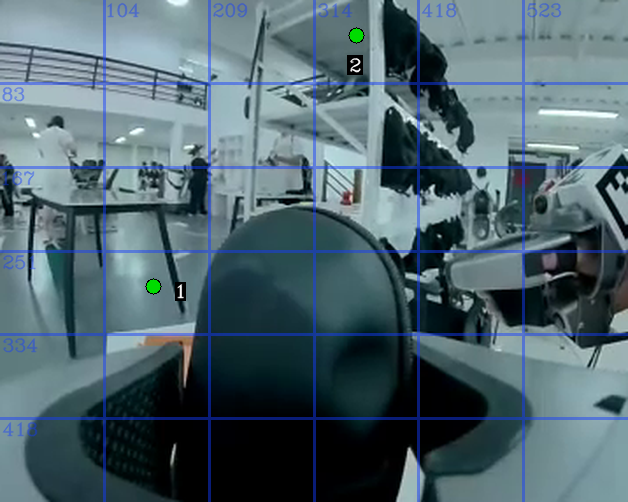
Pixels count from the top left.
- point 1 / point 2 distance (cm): 218
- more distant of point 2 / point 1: point 1
